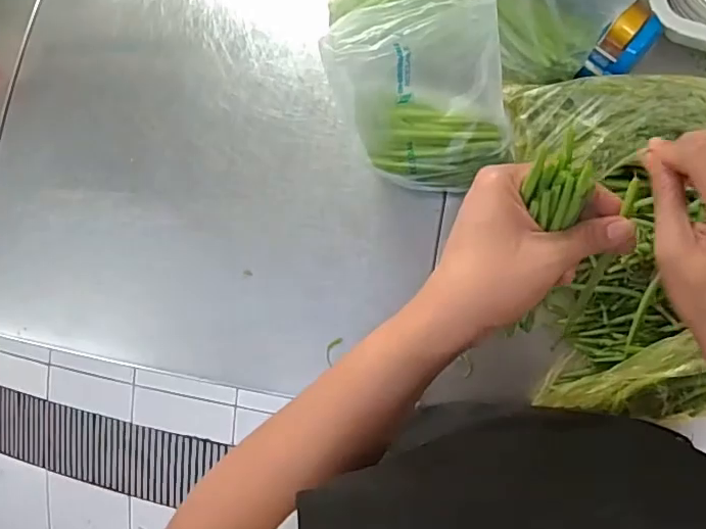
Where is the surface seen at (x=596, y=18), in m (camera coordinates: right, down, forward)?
(0.178, -0.196, 0.435)

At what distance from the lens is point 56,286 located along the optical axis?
65.6cm

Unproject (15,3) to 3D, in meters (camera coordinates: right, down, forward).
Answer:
(-0.462, -0.344, 0.692)

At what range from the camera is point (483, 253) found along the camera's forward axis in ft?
1.101

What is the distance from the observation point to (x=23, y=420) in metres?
1.737

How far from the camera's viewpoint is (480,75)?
45.1 centimetres

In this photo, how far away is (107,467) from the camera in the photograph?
164.9 centimetres

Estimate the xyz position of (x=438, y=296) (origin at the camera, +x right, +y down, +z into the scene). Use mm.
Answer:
(46, 17, 338)

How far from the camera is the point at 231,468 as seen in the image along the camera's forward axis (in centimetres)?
35.6

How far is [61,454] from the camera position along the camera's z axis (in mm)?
1699

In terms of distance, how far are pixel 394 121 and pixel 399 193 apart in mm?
116

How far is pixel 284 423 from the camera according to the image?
0.350 m

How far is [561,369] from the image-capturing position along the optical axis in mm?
530
